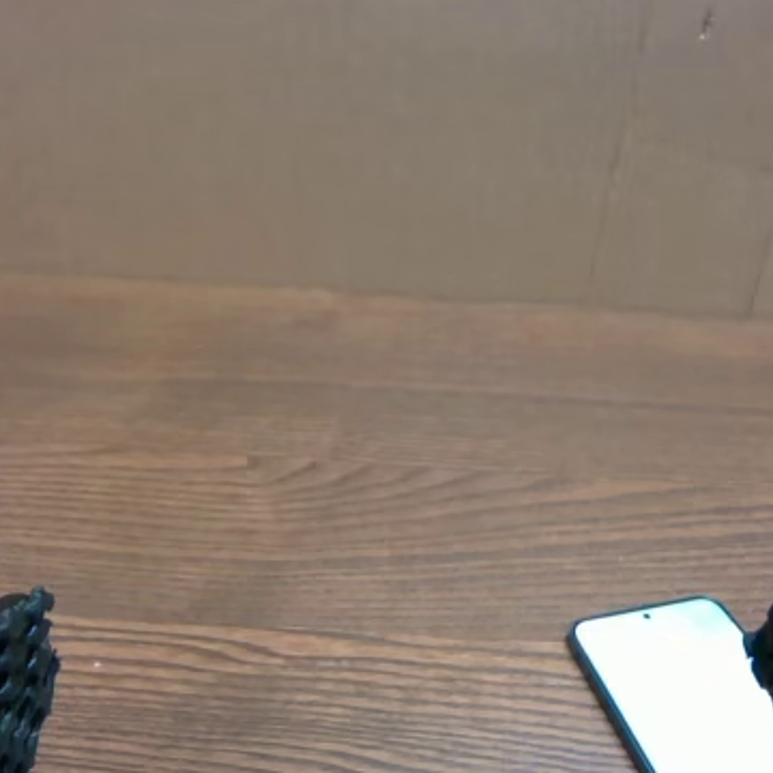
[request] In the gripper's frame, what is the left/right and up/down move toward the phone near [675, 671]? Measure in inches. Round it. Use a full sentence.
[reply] The sideways and vertical offset from the gripper's axis to the phone near [675, 671] is 5 inches right and 6 inches down.
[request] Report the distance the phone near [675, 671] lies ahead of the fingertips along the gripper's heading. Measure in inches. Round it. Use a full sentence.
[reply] The remaining forward travel before the fingers are even with the phone near [675, 671] is 5 inches.
